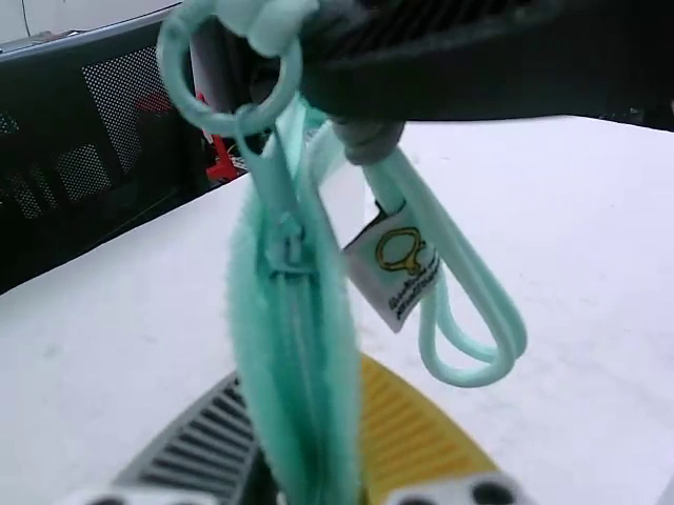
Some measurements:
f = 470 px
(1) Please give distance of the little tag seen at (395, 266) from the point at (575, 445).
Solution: They're about 21.9 cm apart.
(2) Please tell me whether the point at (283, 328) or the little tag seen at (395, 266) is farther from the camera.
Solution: The little tag seen at (395, 266), by depth.
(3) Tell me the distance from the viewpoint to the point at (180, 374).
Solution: Approximately 35.0 cm.
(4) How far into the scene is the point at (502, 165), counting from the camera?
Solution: About 56.0 cm from the camera.
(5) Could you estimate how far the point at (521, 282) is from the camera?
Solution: Estimated at 39.3 cm.
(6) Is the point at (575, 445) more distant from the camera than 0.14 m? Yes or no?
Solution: Yes
